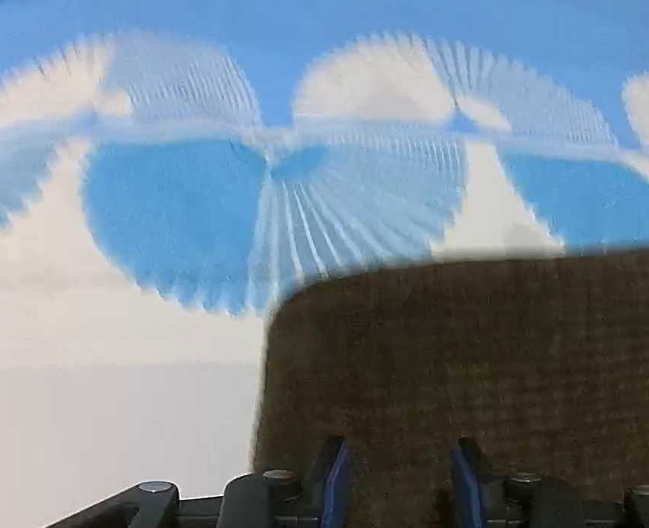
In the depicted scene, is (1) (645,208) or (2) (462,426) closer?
(2) (462,426)

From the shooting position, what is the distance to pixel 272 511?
9.1cm

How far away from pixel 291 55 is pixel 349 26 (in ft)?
0.272

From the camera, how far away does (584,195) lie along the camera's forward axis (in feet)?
1.246

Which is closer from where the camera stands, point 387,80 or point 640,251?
point 640,251

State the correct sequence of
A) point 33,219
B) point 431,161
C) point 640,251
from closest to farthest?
point 640,251
point 33,219
point 431,161

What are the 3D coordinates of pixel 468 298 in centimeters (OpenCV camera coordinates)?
(5.4, 1.3, 20.7)

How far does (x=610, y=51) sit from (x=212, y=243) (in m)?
0.490

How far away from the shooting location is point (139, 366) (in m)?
0.278

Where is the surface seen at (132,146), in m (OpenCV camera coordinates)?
(-0.140, -0.085, 0.386)

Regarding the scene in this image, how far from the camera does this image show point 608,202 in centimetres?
37.6

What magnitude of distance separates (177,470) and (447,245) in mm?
204

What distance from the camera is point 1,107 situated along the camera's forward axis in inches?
16.63

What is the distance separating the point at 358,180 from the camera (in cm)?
37.3

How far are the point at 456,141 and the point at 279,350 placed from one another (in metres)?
0.267

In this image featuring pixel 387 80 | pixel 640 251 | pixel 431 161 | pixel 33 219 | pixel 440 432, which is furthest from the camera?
pixel 387 80

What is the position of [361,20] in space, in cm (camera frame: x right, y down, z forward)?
(3.0, -24.5, 52.9)

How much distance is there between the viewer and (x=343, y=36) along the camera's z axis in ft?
1.651

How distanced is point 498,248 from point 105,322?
23.8 cm

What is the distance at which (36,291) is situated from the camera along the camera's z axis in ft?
0.994

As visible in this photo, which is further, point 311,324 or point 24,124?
point 24,124

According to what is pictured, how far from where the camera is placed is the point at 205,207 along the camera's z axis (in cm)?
35.2

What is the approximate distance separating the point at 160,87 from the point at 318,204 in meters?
0.188
